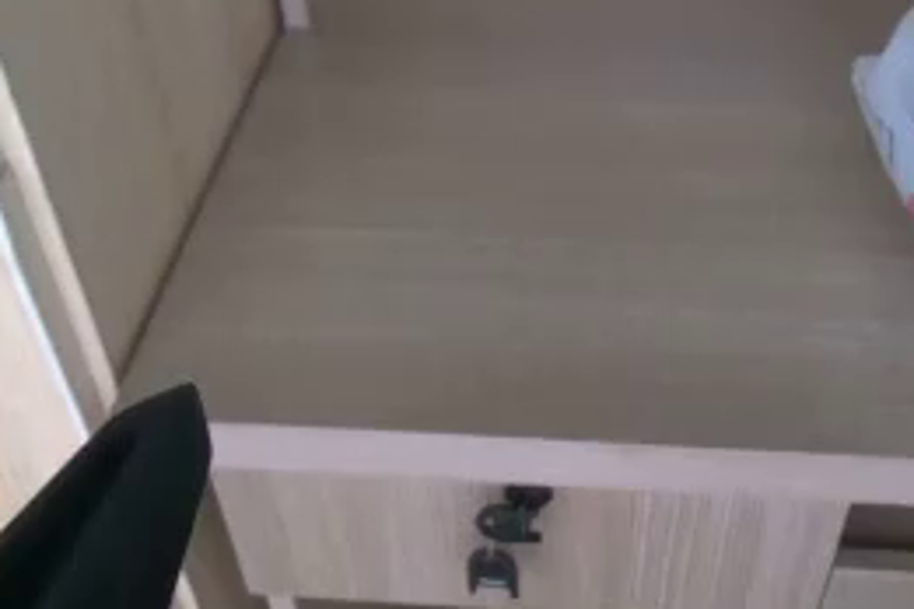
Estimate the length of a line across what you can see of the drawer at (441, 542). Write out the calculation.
Real span: about 29.2 cm
Endpoints: (233, 532), (828, 562)
Span in pixels = sqrt((828 - 233)^2 + (562 - 532)^2) = 596 px
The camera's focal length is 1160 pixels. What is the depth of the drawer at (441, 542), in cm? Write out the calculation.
Distance from the camera = focal length * real span / span in pixels = 1160 * 29.2 / 596 = 56.8 cm
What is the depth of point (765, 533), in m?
0.554
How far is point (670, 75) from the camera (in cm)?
68.1
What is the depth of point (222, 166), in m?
0.613
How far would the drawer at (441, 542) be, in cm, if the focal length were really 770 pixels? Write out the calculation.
Distance from the camera = focal length * real span / span in pixels = 770 * 29.2 / 596 = 37.7 cm
